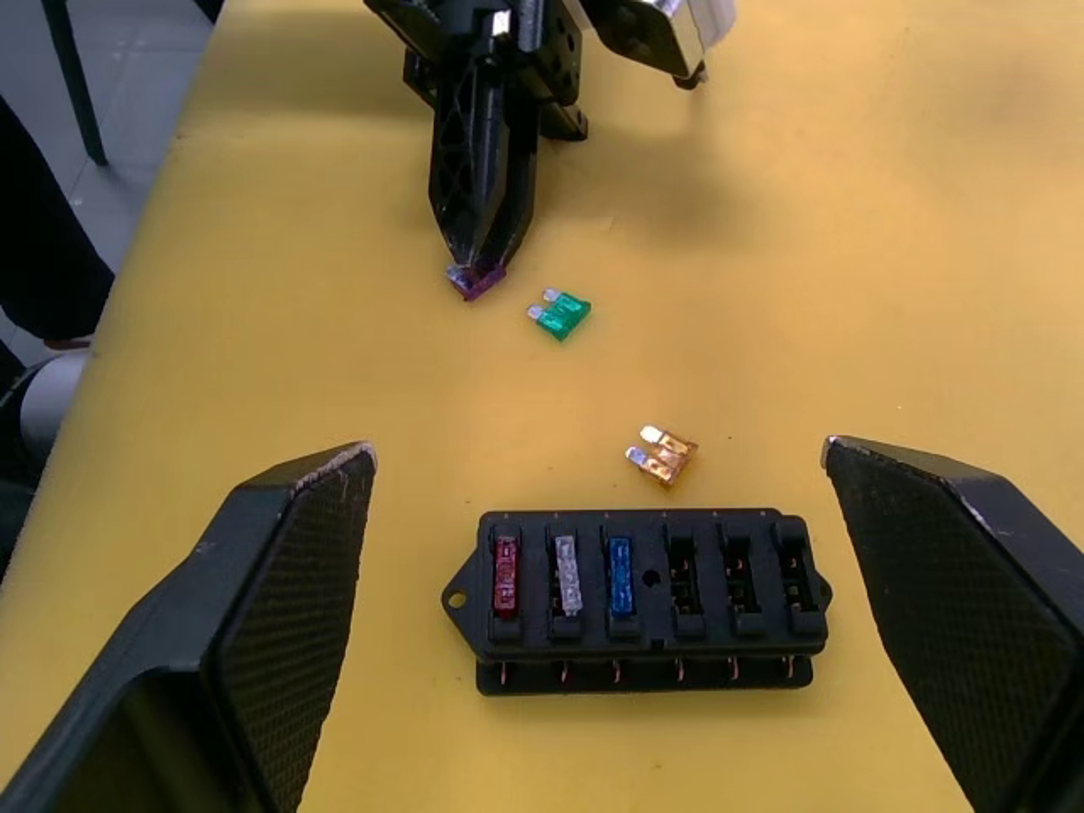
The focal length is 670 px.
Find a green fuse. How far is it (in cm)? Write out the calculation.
Position in the image: (566, 312)
Edge pixels: (544, 327), (571, 296)
Apparent span = sqrt((571 - 544)**2 + (327 - 296)**2) = 41 px
Real span ~ 1.5 cm
Depth = focal length * real span / apparent span = 670 * 1.5 / 41 = 24.5 cm
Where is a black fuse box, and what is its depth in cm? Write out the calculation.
Position in the image: (686, 600)
Edge pixels: (442, 603), (829, 598)
Apparent span = sqrt((829 - 442)**2 + (603 - 598)**2) = 387 px
Real span ~ 10.4 cm
Depth = focal length * real span / apparent span = 670 * 10.4 / 387 = 18.0 cm
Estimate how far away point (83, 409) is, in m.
0.223
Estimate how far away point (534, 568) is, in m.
0.173
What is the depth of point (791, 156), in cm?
27.8
